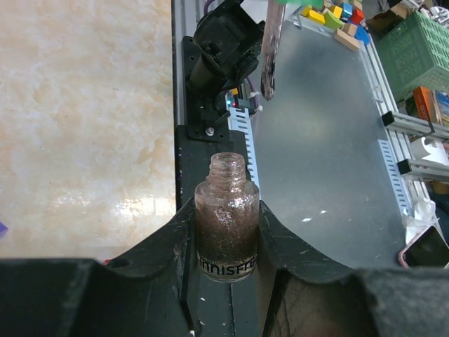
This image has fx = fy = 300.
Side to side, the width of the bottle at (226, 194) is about 2 centimeters.
